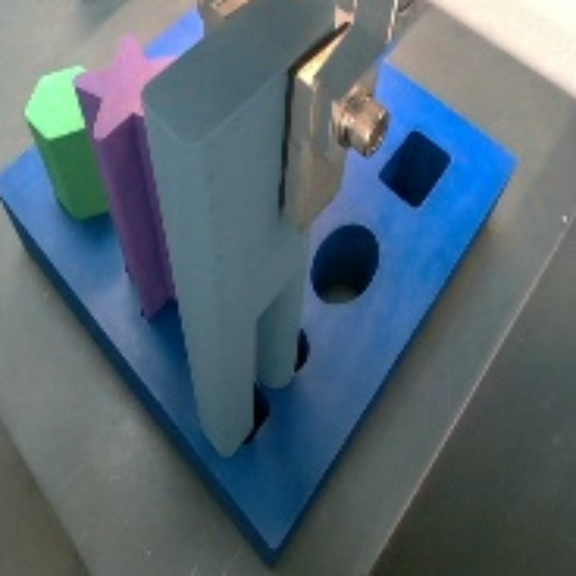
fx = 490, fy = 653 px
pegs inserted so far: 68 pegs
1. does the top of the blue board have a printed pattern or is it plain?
plain, no printed pattern
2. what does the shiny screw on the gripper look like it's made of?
metal
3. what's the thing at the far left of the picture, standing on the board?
a green hexagonal peg
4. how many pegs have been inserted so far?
68 pegs have been inserted so far.
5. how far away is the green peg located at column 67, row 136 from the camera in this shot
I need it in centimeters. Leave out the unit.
23.2
